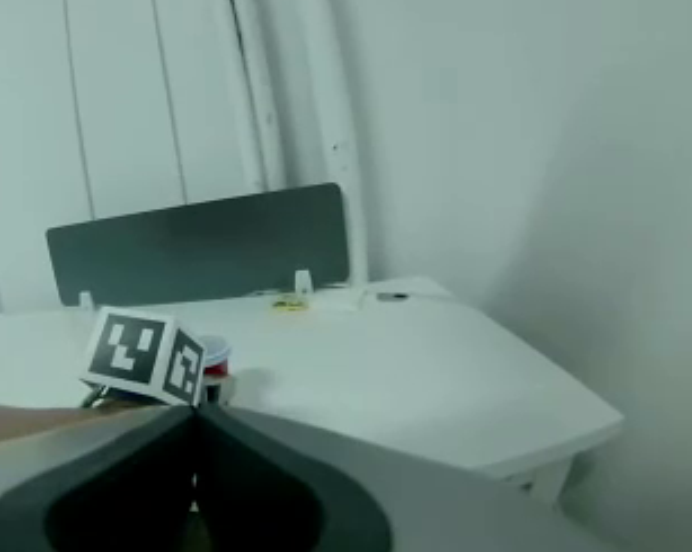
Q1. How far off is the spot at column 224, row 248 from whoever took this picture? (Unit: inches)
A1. about 30.6 inches

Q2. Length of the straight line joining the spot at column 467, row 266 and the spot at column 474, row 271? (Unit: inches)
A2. about 1.0 inches

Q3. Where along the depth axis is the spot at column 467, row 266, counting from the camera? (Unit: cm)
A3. about 104.2 centimetres

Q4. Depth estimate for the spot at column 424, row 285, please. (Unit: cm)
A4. about 84.2 centimetres

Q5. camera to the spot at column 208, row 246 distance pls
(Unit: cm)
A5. about 77.0 centimetres

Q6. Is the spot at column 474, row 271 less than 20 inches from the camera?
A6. no

